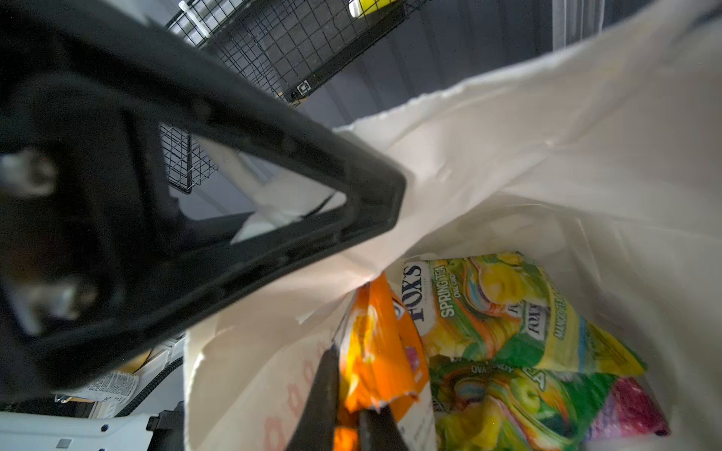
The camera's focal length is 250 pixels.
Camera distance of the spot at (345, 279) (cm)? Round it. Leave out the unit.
9
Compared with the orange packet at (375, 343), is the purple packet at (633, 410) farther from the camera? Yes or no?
yes
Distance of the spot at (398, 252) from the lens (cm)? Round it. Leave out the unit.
9
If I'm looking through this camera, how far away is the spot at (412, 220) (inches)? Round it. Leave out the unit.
3
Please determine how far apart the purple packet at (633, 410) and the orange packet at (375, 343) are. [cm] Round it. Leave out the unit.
22
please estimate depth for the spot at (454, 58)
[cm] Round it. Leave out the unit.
41
